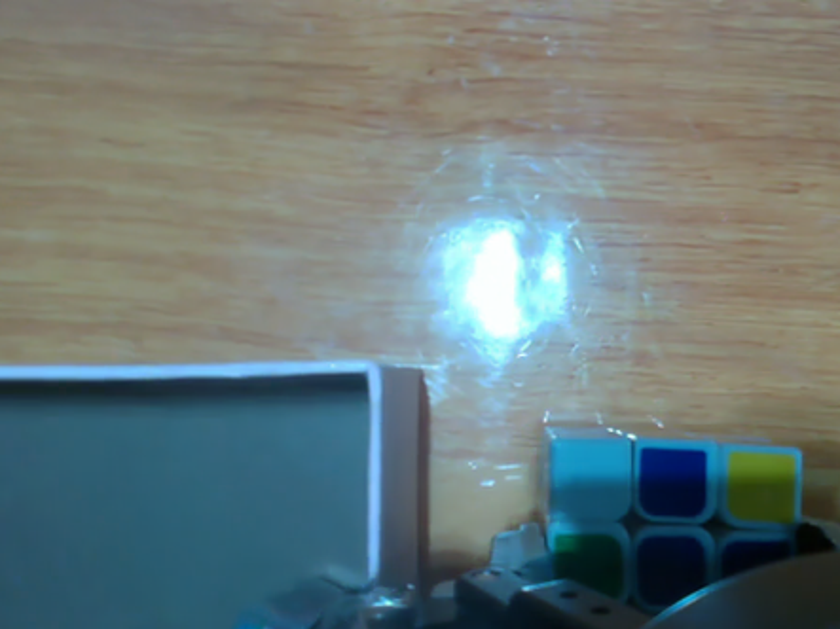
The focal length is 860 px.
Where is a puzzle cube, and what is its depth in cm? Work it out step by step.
Location: (677, 476)
Opposite edges: (634, 480), (719, 480)
Size in pixels = 719 − 634 = 85 px
True size ≈ 1.9 cm
Distance from the camera = focal length × true size / size in pixels = 860 × 1.9 / 85 = 19.2 cm
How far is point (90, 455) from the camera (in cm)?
25.3
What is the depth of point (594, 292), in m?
0.255
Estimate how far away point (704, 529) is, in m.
0.188
